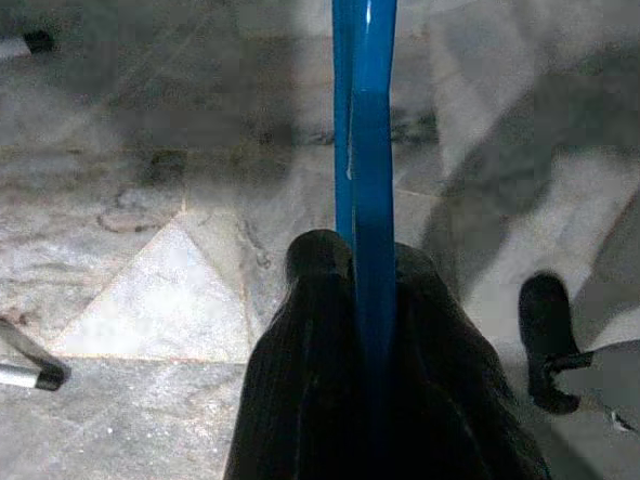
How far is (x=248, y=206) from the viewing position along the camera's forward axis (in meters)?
0.639

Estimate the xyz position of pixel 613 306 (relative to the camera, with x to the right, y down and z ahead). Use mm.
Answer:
(430, 97, 632)

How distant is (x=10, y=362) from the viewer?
656 millimetres

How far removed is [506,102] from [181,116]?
1.554ft

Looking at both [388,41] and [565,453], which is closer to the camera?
[388,41]

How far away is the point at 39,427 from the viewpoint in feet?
2.151

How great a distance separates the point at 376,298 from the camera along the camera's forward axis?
6.6 centimetres

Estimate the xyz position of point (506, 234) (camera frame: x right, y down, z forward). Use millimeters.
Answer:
(271, -7, 633)

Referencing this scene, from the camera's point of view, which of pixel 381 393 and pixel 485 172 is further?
pixel 485 172

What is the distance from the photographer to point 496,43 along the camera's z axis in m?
0.629

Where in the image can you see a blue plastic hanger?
(365, 112)

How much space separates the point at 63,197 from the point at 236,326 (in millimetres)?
318

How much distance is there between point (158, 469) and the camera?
64.9 cm

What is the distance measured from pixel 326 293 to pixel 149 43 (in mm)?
692

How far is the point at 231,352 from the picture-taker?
2.108 feet

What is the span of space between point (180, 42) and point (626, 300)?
754 millimetres

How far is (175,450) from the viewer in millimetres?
647

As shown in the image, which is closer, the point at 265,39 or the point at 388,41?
the point at 388,41
